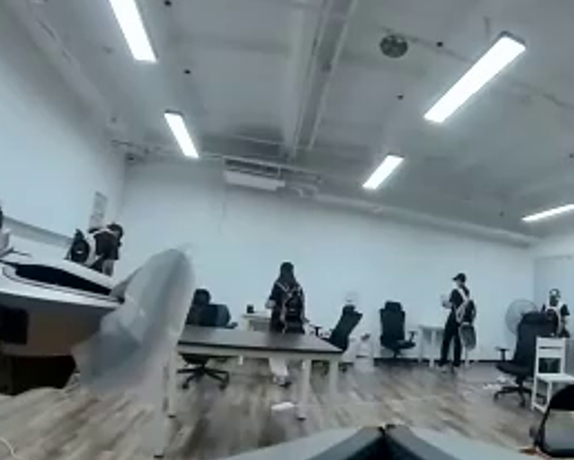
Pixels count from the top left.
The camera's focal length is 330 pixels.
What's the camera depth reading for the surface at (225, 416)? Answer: 2.76 metres
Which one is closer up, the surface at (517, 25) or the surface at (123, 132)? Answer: The surface at (517, 25)
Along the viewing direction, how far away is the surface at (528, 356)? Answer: 3.34 metres
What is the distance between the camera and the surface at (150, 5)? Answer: 2.94 metres
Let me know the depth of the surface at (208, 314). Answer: 3.66 metres
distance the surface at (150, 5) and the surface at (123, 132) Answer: 2.79 metres
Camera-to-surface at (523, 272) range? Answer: 5.70 metres
